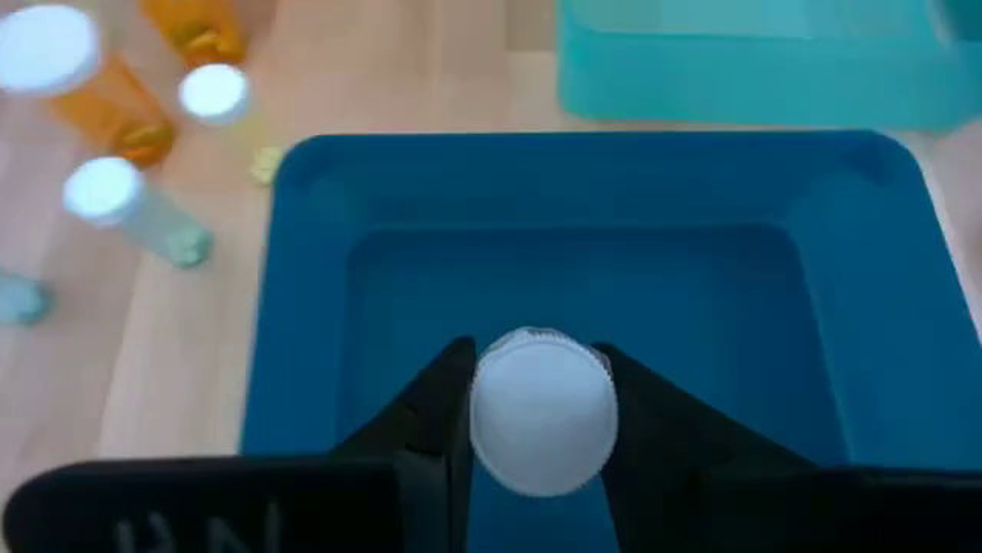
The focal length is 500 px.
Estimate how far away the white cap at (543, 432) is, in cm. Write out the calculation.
Real span ≈ 2.7 cm
Edge pixels: (543, 331), (543, 496)
Apparent span = 496 − 331 = 165 px
Depth = focal length × real span / apparent span = 500 × 2.7 / 165 = 8.2 cm
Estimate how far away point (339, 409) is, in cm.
22.0
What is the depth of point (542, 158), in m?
0.200
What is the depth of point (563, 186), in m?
0.219
